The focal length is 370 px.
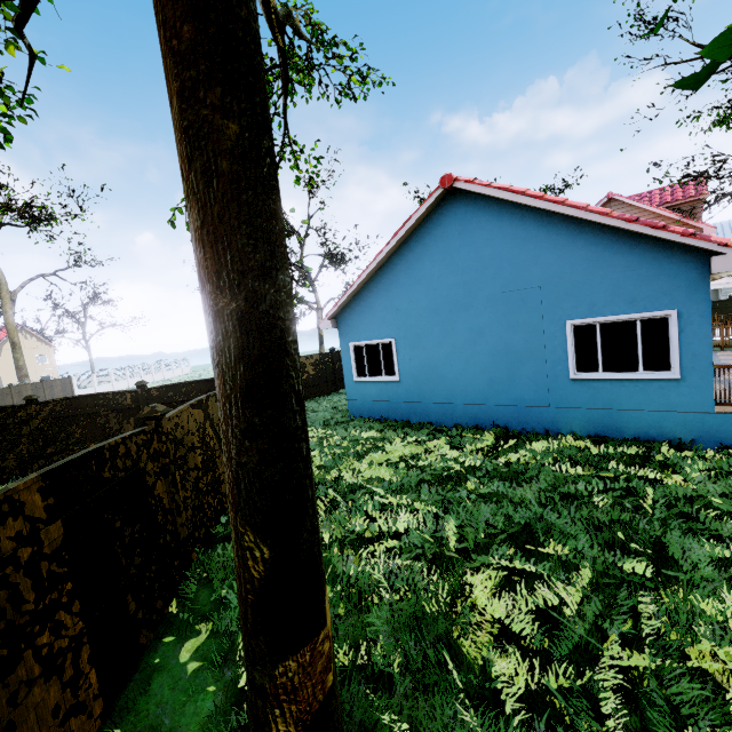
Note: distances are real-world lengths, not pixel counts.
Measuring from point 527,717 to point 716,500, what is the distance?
483 centimetres

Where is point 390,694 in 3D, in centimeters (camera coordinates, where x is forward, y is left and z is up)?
(346, -23, -311)

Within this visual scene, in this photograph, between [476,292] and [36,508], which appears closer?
[36,508]

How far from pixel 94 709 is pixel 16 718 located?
0.93m

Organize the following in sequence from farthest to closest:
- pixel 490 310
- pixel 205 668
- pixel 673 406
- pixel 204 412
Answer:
pixel 490 310, pixel 673 406, pixel 204 412, pixel 205 668

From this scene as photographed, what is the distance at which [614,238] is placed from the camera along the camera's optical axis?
25.7 ft

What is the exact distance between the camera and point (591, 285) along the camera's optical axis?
8227 mm

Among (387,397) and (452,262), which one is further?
(387,397)

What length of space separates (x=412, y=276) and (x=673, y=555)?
8598 millimetres

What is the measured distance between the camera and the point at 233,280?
1642mm

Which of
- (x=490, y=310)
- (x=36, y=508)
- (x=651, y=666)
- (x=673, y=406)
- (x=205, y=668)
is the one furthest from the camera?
(x=490, y=310)

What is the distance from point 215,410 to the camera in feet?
23.9

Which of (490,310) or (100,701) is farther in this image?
(490,310)

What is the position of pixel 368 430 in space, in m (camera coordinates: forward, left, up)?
(11.54, -0.09, -2.04)

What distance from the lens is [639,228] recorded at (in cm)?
731

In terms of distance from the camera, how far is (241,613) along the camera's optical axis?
2.04 metres

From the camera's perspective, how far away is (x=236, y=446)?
1789mm

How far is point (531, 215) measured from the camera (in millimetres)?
8797

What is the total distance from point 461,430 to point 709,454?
5465 millimetres

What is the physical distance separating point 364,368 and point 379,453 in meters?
4.40

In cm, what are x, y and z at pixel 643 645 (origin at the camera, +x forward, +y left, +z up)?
(369, -280, -282)

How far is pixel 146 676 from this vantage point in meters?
3.64

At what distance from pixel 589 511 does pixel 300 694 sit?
17.2 feet
